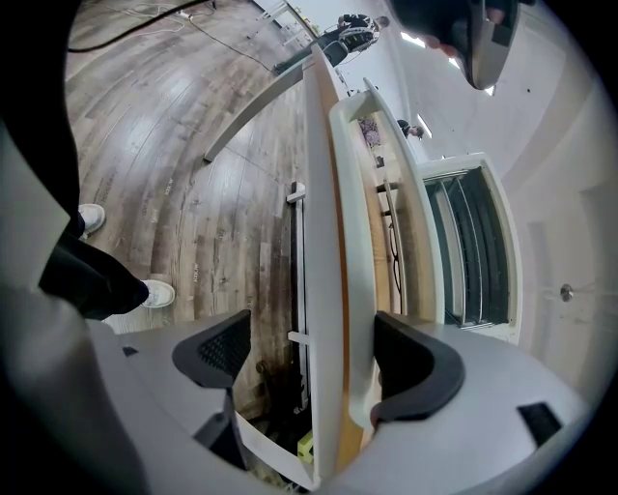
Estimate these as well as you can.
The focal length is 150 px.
Input: Is the separation between the surface at x=278, y=359 and the camera under 40 centimetres? (yes/no)
Output: No
Input: Could you estimate how far the surface at x=275, y=335 is from the camera? Use cm.
Output: 86.3
Input: depth of the surface at x=188, y=246
Use cm.
Output: 57.7
Input: Estimate the distance that separates the surface at x=294, y=362 and the surface at x=188, y=246. Use cm.
Output: 104.0
Input: Say how far the surface at x=231, y=189 is from the surface at x=256, y=126. Use cm.
Output: 73.9
Input: How far is the surface at x=197, y=180 from the surface at x=275, y=335? Use cm.
Output: 104.8
Input: Determine whether the surface at x=256, y=126 is located at a distance greater than 40 centimetres from the camera. (yes/no)
Output: Yes
